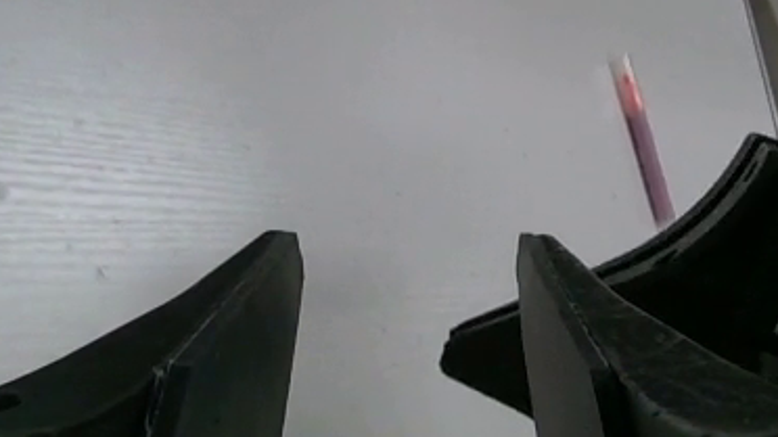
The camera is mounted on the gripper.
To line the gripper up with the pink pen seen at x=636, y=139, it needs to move one hundred thirty-nine millimetres right.
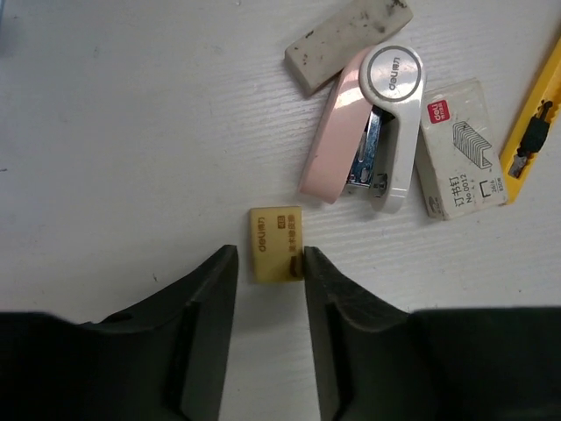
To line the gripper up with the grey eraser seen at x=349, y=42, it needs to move thirty-four millimetres right.
